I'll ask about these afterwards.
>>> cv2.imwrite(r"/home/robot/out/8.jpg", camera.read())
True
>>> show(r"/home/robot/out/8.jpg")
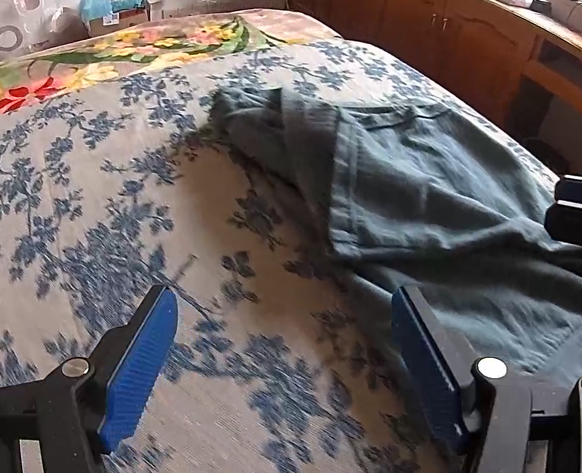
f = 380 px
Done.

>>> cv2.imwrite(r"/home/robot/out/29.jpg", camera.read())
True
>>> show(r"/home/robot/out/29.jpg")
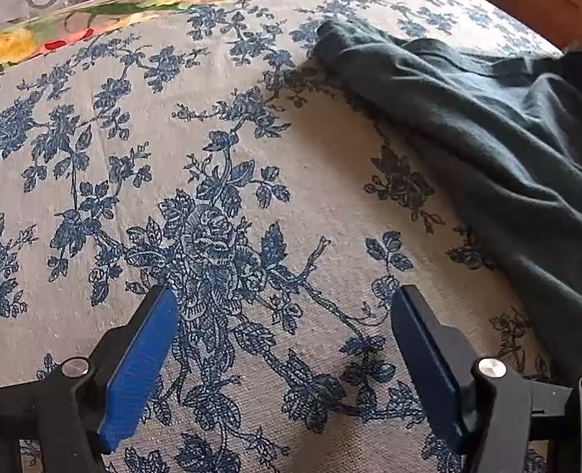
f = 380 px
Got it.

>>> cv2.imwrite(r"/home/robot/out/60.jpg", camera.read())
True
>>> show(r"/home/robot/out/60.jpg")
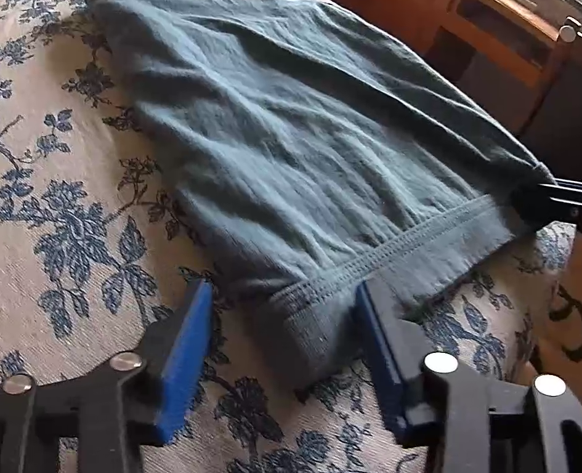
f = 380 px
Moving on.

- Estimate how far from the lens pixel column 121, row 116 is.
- around 0.173 metres
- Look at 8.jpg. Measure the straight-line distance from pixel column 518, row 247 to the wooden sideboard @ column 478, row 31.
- around 1.255 metres
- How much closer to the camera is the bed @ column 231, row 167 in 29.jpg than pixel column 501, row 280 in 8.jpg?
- 0.027 metres
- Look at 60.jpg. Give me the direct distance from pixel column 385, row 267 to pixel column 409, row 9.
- around 1.303 metres
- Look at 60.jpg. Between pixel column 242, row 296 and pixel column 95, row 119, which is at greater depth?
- pixel column 95, row 119
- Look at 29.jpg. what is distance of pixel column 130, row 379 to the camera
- around 0.079 metres
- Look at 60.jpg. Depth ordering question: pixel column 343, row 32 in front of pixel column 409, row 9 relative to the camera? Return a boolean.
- true
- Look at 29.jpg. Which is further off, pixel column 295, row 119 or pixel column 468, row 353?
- pixel column 295, row 119
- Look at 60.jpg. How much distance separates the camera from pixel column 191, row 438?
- around 0.102 metres
